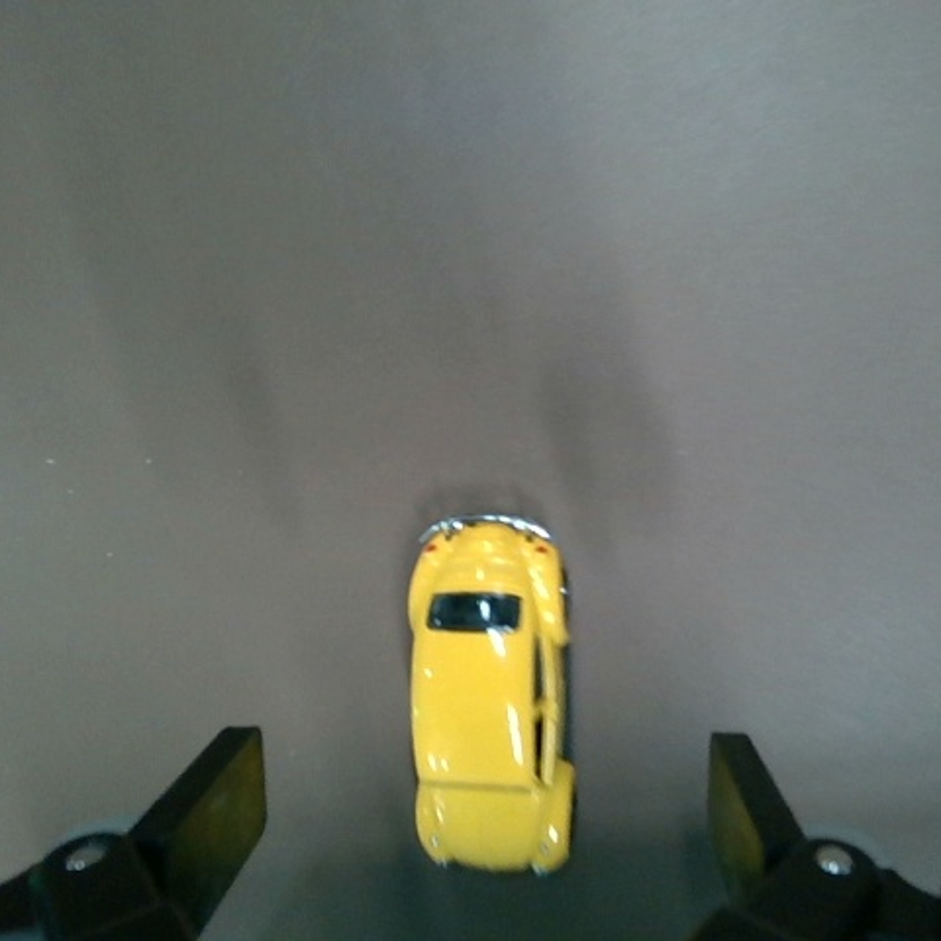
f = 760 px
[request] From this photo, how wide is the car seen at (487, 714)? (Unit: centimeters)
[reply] 4.1 centimeters.
